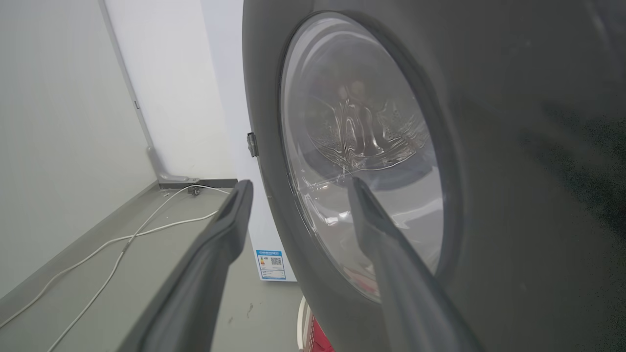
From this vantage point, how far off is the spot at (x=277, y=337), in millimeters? Roughly 565 mm.
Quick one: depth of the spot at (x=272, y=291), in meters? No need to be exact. I'd estimate 0.68 m.
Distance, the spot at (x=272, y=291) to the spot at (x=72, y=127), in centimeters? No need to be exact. They're about 92 cm apart.
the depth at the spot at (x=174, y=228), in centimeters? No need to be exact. It's roughly 99 cm from the lens.
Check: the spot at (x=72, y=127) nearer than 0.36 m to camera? nope
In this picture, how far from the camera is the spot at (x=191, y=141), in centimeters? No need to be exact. 117 cm.
